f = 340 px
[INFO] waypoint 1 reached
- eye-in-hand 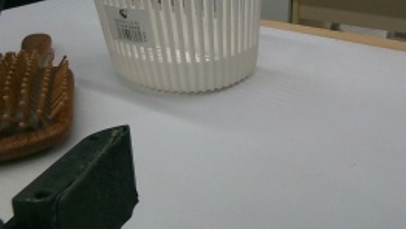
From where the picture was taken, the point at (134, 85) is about 317 mm away.
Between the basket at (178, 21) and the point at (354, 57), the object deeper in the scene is the point at (354, 57).
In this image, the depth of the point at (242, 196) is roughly 187 mm.
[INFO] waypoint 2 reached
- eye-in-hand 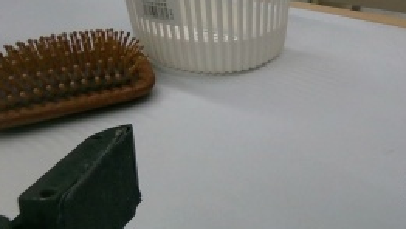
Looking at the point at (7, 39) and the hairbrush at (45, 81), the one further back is the point at (7, 39).
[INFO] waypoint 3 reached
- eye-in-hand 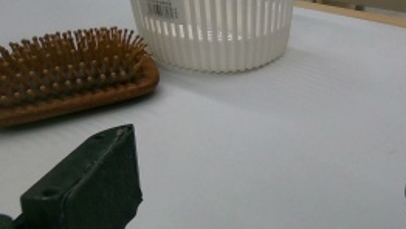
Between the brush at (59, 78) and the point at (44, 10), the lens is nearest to the brush at (59, 78).
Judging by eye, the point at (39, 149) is 221 mm from the camera.
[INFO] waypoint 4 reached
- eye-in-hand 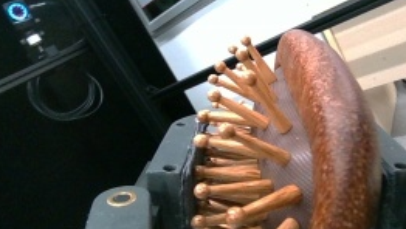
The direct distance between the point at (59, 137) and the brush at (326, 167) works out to 1407 mm.
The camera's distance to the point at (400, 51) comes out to 1124 mm.
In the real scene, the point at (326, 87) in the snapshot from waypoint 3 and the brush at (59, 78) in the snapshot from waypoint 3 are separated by 193 mm, point to point.
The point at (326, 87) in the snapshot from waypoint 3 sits 256 mm from the camera.
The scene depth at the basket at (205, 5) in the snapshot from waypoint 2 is 248 mm.
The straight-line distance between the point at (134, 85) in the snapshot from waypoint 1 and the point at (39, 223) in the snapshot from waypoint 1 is 258 mm.
